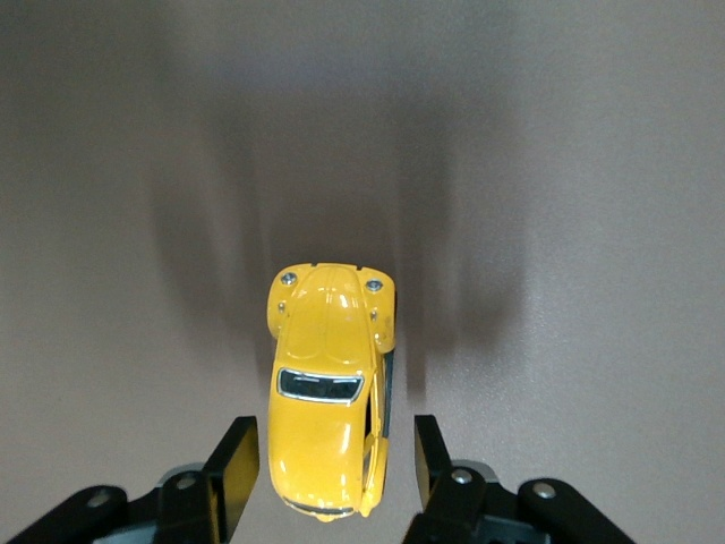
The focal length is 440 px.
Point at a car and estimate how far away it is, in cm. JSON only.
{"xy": [331, 312], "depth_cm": 14.6}
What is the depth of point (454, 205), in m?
0.161
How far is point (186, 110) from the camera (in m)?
0.168
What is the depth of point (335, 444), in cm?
13.9
